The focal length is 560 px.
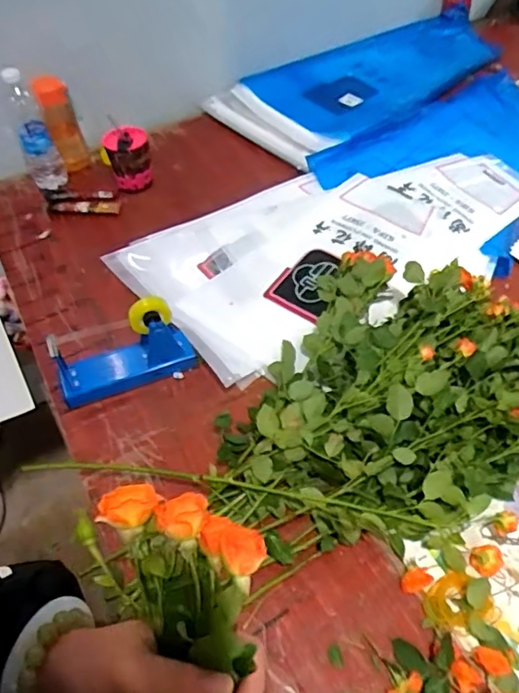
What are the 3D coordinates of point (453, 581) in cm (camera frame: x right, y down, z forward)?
(22.9, 27.8, 65.8)

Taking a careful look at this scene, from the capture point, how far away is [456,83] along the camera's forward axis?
1308 mm

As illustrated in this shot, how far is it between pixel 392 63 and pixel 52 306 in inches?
37.44

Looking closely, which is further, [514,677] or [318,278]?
[318,278]

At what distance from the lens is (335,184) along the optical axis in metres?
1.08

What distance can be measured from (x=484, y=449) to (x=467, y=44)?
1.11m

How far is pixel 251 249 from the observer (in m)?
0.98

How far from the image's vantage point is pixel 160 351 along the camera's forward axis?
85.0cm

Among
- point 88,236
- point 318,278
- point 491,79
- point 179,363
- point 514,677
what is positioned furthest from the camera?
point 491,79

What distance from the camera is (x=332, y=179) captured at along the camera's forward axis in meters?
1.07

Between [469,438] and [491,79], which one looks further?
[491,79]

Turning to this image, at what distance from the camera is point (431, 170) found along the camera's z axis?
1.08 metres

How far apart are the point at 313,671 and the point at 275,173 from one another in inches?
36.64

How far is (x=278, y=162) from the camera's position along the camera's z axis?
120.0cm

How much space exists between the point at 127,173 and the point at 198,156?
0.576 ft

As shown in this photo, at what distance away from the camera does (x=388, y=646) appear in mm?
622

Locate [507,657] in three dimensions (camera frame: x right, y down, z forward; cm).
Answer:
(26.7, 33.5, 59.9)

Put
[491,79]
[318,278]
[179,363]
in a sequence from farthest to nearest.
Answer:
[491,79], [318,278], [179,363]

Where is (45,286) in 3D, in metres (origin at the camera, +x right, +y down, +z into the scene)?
(-0.389, -0.108, 1.014)

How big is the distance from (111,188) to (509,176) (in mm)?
771

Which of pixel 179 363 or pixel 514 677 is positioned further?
pixel 179 363

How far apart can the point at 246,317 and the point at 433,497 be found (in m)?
0.41

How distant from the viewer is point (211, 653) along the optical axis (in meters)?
0.28
